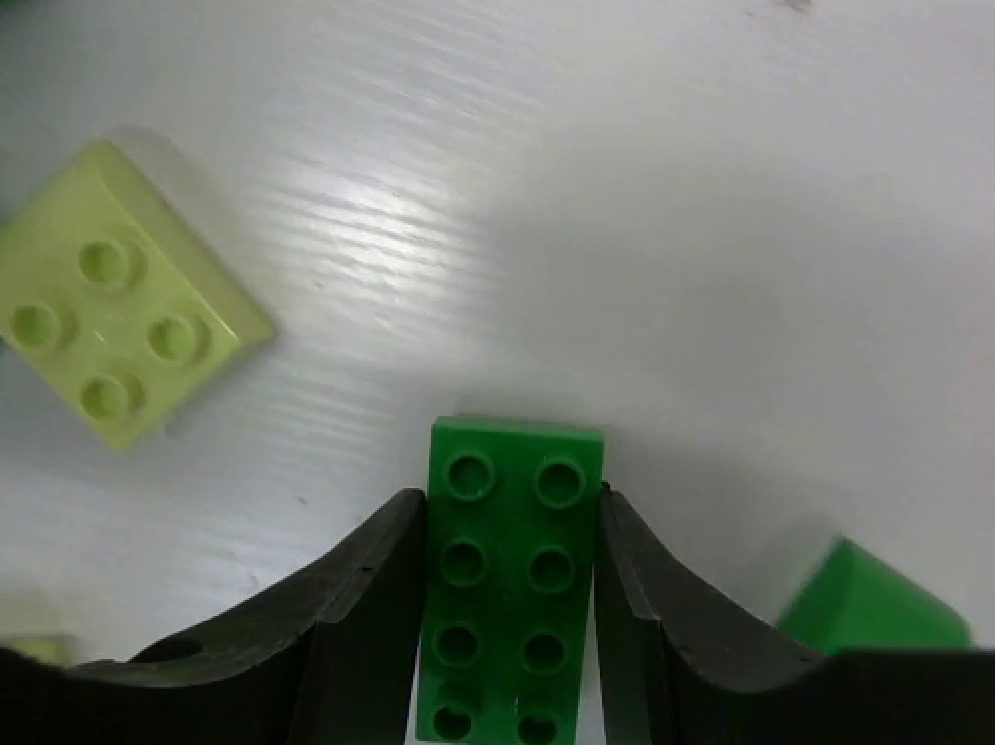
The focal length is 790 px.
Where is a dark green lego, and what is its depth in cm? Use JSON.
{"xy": [515, 487], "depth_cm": 14.1}
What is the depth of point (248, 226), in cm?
14.7
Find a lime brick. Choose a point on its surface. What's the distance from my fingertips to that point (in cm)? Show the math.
Where the fingertips would meet: pixel (509, 511), depth ≈ 14.9 cm
Lime brick: pixel (98, 281), depth ≈ 12.8 cm
Forward = object depth - fingertip depth = 12.8 - 14.9 = -2.1 cm
Right of the fingertips ≈ -6.7 cm
Down from the fingertips ≈ -4.0 cm
Straight-line distance = √(forward² + right² + down²) = √((-2.1)² + (-6.7)² + (-4.0)²) = 8.1 cm
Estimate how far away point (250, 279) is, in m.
0.15
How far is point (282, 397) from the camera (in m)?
0.15
